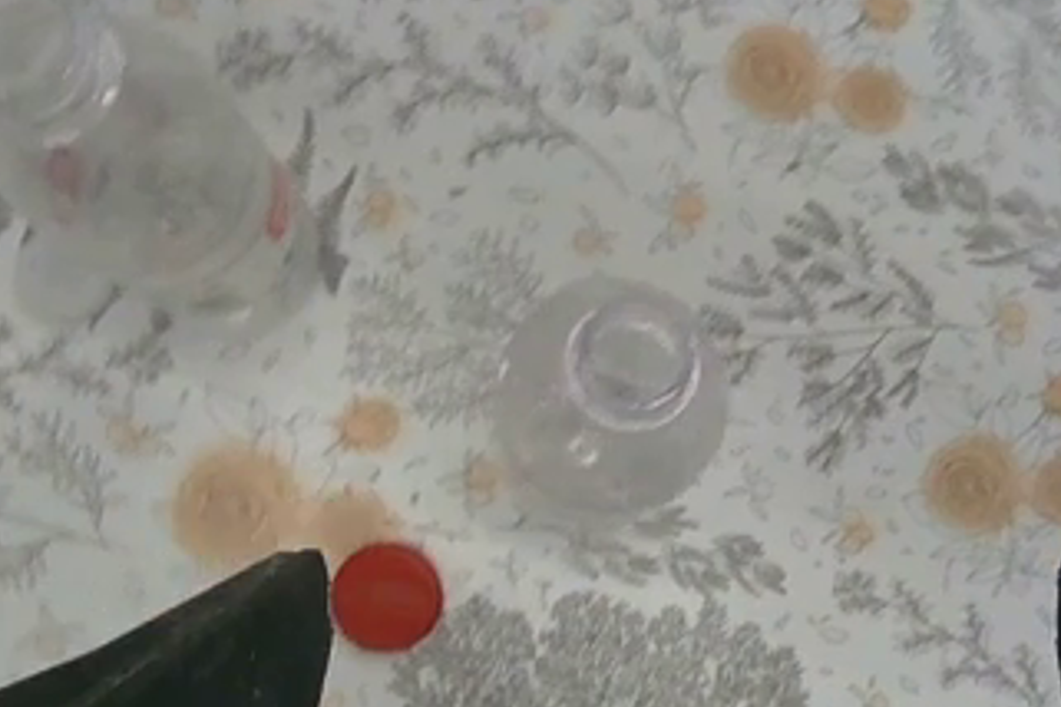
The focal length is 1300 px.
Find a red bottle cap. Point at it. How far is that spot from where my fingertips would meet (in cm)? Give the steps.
Where the fingertips would meet: at (689, 578), depth ~ 14.9 cm
Red bottle cap: at (388, 593), depth ~ 46.2 cm
Forward = object depth - fingertip depth = 46.2 - 14.9 = 31.3 cm
Right of the fingertips ~ -11.0 cm
Down from the fingertips ~ 4.6 cm
Total distance = sqrt(forward**2 + right**2 + down**2) = sqrt(31.3**2 + (-11.0)**2 + 4.6**2) = 33.5 cm
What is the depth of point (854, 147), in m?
0.522
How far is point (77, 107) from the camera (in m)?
0.268
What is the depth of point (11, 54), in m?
0.261
